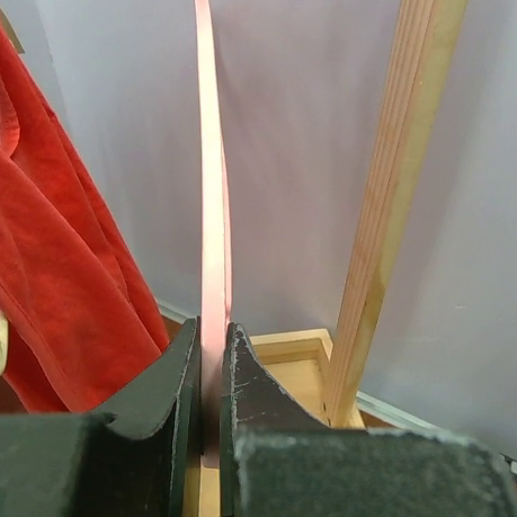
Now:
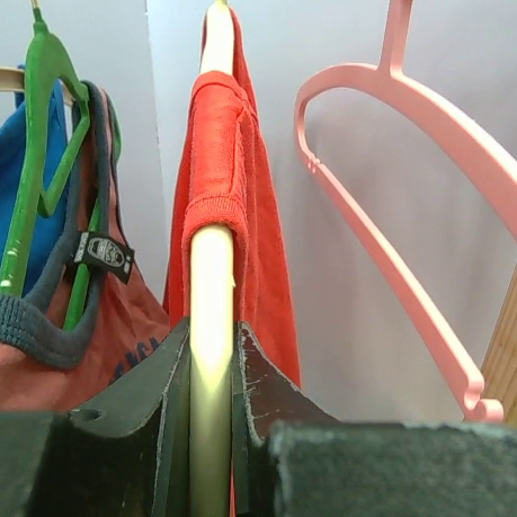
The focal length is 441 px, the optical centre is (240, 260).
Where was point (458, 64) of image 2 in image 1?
out of view
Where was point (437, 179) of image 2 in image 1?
[315, 95]
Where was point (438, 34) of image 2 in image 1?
out of view
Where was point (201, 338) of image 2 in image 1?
moved
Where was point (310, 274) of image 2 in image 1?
hidden
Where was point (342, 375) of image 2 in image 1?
[254, 284]
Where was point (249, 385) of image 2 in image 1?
on the gripper
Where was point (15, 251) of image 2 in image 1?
out of view
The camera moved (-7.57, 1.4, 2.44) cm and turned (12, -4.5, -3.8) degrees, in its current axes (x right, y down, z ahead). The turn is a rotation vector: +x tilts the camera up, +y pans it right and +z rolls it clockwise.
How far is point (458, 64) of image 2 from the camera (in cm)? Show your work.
Same point in image 1: out of view, so can't triangulate
Estimated depth ≈ 37.9 cm
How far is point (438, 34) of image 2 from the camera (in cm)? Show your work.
Same point in image 1: out of view, so can't triangulate
Estimated depth ≈ 38.0 cm
